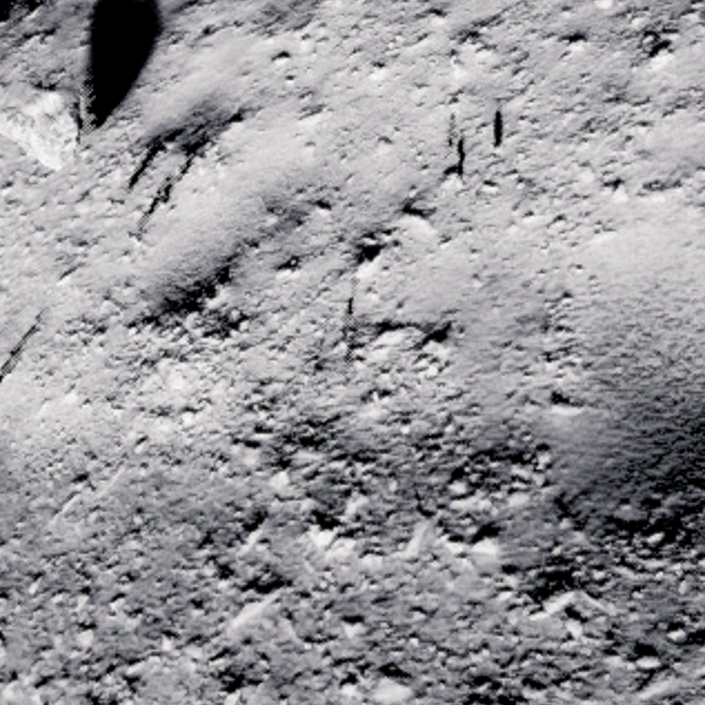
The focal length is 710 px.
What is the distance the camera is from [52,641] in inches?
101

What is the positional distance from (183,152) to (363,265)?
1446 mm

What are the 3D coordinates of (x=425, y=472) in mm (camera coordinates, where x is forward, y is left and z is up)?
(2302, -237, -385)

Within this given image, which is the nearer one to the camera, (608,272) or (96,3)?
(608,272)

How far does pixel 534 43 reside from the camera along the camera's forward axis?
290 cm

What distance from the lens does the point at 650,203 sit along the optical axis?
237 cm

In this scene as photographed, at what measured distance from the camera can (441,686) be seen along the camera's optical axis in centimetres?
191

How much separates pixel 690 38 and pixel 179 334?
233cm

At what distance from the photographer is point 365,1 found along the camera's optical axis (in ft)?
11.6

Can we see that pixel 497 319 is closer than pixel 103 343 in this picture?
Yes

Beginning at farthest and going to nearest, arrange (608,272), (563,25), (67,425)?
(67,425), (563,25), (608,272)

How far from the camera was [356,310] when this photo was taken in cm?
273

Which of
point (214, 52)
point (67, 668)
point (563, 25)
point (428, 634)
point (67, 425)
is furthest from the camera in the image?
point (214, 52)

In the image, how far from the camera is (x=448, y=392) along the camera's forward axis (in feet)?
7.90

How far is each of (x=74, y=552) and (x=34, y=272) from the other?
1715mm

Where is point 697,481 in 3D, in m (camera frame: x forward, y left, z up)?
(1.92, -0.93, -0.35)

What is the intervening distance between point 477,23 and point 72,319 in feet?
7.72

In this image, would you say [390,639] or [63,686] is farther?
[63,686]

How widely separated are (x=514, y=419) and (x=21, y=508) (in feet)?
7.03

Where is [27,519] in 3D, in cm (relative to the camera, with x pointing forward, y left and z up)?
(301, 136, -70)

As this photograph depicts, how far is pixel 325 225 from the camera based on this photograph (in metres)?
3.00

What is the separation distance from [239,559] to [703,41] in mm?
2467

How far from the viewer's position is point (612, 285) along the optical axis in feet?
7.56
